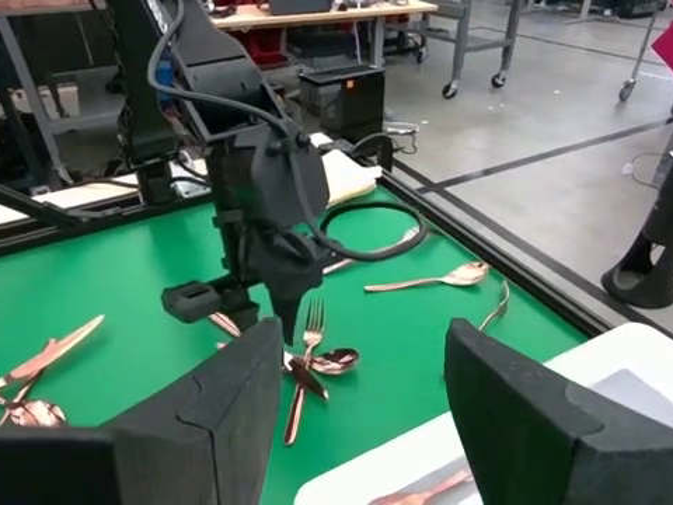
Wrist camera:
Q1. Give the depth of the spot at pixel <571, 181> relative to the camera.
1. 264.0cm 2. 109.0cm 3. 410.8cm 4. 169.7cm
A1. 1.

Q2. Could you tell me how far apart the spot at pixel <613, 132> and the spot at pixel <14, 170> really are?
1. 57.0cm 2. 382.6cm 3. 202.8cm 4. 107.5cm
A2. 2.

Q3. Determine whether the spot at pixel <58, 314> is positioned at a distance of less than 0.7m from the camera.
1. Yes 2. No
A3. 1.

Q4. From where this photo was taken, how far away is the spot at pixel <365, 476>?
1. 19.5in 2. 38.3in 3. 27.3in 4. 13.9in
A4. 4.

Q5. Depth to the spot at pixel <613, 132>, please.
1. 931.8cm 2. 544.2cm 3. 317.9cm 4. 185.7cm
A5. 3.

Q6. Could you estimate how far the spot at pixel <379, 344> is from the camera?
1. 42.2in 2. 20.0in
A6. 2.

